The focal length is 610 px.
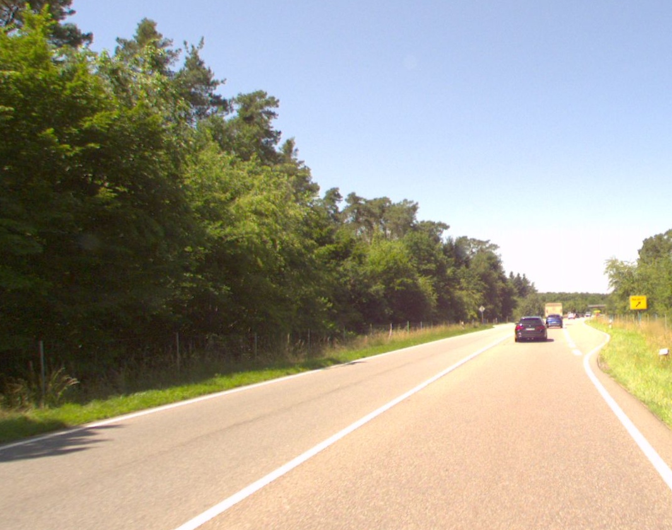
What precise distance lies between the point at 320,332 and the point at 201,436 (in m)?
29.9

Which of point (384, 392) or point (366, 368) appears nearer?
point (384, 392)

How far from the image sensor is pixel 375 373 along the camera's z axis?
17.1m

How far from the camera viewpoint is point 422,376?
15.4 meters

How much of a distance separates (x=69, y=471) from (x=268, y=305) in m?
23.5

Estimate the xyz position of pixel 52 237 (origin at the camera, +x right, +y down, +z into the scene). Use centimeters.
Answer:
(-619, -55, 1727)

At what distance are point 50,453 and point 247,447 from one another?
2270mm

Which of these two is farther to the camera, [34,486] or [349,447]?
[349,447]

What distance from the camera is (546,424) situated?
795 centimetres

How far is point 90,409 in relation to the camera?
11.6m

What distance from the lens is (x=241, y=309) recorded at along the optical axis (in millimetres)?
29594

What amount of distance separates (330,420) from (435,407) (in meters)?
1.74

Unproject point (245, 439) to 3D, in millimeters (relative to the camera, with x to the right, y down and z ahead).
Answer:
(-1031, 2201, 8345)

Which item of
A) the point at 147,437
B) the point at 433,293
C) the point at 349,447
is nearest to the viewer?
the point at 349,447

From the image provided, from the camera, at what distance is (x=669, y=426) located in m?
7.16

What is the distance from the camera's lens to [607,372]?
49.2 feet

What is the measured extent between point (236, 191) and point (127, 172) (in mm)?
13659

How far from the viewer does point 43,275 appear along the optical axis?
18.3 m

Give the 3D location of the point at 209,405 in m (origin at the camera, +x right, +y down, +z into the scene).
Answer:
(-2.08, 2.52, 12.10)

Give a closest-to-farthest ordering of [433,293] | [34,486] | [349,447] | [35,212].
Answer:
[34,486]
[349,447]
[35,212]
[433,293]

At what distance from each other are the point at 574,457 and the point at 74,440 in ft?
21.7

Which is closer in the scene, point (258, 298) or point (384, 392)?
point (384, 392)

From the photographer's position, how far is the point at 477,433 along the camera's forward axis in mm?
7775
